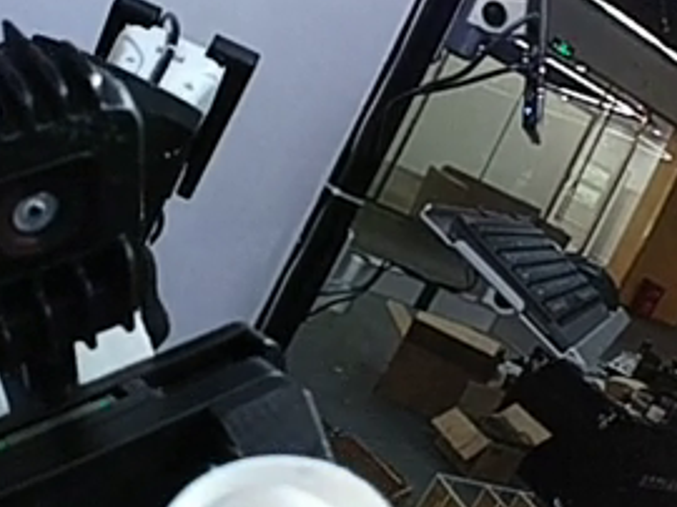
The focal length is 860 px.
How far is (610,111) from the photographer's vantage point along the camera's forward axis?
16.543ft

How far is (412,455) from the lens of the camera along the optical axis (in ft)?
10.92

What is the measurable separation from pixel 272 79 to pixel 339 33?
75 millimetres

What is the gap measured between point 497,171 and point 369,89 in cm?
421.1

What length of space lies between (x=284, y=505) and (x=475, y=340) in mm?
3830

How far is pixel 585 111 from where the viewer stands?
4.99m

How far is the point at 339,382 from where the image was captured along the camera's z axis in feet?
12.05

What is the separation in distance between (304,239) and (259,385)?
65.2 cm

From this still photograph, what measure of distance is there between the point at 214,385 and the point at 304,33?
61.8 centimetres

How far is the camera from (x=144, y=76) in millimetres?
447

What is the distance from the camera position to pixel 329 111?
0.79 m

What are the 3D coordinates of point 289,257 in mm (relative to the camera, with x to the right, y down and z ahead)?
(-47, 4, 831)

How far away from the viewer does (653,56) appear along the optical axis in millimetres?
5115

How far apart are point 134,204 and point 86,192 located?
0.037 ft

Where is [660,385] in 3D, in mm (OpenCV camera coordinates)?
(1472, 625, 3747)

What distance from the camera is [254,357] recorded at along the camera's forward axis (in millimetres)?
193

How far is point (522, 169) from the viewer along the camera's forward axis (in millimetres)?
4956

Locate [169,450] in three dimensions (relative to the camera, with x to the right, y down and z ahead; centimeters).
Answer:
(-3.3, 4.0, 16.7)
